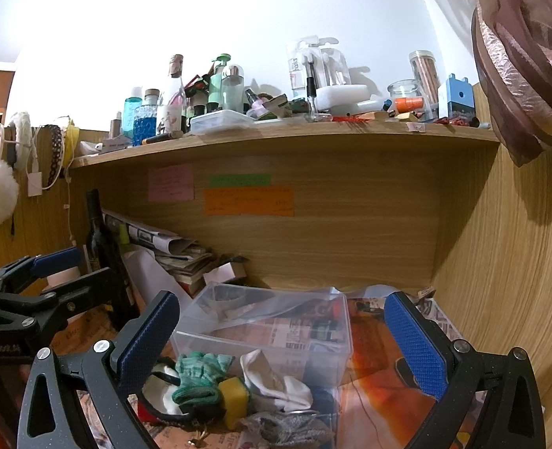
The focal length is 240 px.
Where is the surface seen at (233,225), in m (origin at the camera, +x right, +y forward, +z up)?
(-0.096, 0.541, -0.002)

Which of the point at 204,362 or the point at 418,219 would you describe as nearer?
the point at 204,362

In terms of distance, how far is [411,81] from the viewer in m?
0.290

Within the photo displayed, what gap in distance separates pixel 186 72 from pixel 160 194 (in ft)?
1.068

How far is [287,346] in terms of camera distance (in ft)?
1.229

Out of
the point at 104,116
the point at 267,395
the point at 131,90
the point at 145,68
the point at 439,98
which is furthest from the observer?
the point at 104,116

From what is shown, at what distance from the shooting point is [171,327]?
94 millimetres

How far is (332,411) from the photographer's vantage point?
230 millimetres

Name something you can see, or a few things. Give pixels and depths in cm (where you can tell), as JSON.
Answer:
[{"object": "wooden wall", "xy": [525, 280]}, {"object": "white cloth", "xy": [278, 383], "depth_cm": 24.7}, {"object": "yellow sponge", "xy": [232, 397], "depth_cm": 20.4}, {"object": "grey cloth", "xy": [288, 427], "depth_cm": 18.7}, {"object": "green knit glove", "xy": [199, 375], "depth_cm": 24.4}, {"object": "clear plastic bin", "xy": [264, 332]}]

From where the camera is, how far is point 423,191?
426 millimetres

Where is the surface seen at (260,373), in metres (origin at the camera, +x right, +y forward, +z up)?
(-0.020, 0.244, -0.172)

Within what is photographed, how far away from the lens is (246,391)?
0.213m

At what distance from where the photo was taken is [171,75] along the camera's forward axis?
1.096 feet

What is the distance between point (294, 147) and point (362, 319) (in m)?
0.356

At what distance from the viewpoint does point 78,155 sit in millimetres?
372

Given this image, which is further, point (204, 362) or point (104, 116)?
point (104, 116)

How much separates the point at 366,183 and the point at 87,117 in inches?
36.75

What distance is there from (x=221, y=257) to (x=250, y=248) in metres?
0.069
